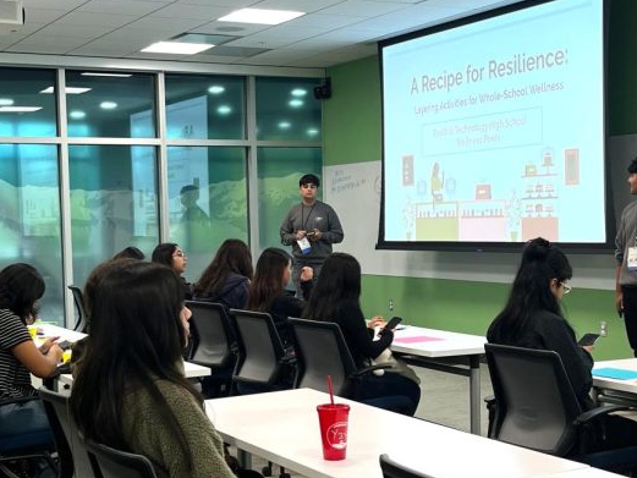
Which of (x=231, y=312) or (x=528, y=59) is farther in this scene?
(x=528, y=59)

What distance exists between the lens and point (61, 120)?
418 inches

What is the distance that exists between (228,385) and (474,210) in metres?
3.64

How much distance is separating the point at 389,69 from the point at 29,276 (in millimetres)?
6107

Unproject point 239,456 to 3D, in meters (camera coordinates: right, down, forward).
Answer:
(-0.35, 0.96, 4.57)

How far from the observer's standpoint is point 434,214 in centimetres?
961

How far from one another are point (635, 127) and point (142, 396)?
21.2 ft

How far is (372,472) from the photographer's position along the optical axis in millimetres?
2666

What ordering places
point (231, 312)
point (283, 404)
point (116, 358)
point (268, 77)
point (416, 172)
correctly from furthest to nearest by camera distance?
point (268, 77) → point (416, 172) → point (231, 312) → point (283, 404) → point (116, 358)

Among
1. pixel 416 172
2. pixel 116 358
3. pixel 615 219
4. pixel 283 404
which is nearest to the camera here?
pixel 116 358

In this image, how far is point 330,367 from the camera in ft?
16.2

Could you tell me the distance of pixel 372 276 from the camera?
11.3 metres

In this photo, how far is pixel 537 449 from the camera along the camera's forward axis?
3787 millimetres

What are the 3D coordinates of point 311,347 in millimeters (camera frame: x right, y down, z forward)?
(-38, 529, 5034)

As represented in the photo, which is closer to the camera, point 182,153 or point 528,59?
point 528,59

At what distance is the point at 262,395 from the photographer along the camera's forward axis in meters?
3.89

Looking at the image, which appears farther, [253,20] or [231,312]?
[253,20]

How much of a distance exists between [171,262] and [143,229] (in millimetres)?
4161

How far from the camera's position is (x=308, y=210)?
9.99m

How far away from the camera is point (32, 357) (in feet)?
14.4

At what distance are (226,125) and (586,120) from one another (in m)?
4.85

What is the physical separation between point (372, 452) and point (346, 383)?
1.99 meters

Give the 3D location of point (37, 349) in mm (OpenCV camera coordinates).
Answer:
(-1279, 500, 4658)
